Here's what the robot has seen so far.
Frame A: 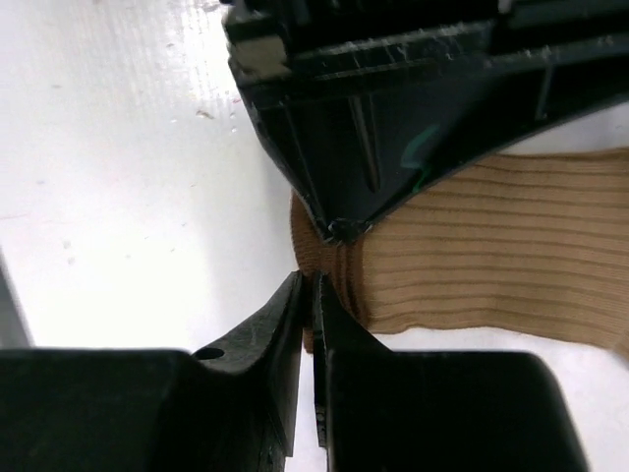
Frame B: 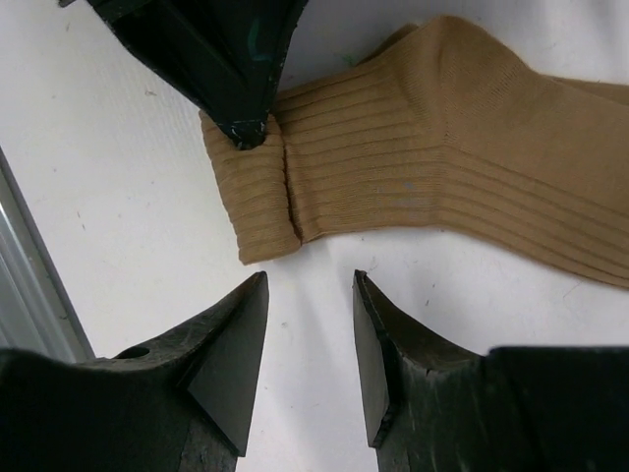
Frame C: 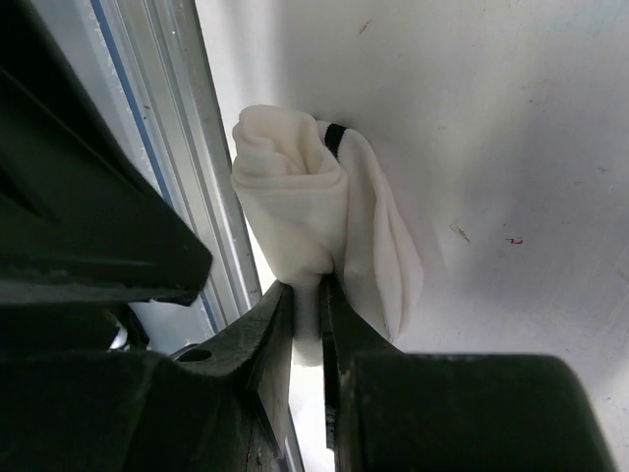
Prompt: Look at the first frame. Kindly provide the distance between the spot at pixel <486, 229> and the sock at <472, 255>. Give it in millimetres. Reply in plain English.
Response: The actual distance between the spot at pixel <486, 229> and the sock at <472, 255> is close to 12 millimetres.

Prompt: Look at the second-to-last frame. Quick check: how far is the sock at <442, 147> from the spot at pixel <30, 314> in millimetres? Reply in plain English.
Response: The spot at pixel <30, 314> lies at a distance from the sock at <442, 147> of about 279 millimetres.

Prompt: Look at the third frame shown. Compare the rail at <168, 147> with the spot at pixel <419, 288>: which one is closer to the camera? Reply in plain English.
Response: In the comparison between the rail at <168, 147> and the spot at pixel <419, 288>, the closer to the camera is the spot at pixel <419, 288>.

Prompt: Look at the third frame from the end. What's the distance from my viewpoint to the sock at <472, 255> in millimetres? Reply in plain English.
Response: The depth at the sock at <472, 255> is 161 millimetres.

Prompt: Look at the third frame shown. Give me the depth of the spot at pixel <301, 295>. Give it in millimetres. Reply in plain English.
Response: The spot at pixel <301, 295> has a depth from the camera of 136 millimetres.

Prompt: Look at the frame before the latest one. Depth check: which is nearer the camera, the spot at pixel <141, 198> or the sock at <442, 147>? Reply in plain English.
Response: Of the spot at pixel <141, 198> and the sock at <442, 147>, the camera is closer to the sock at <442, 147>.

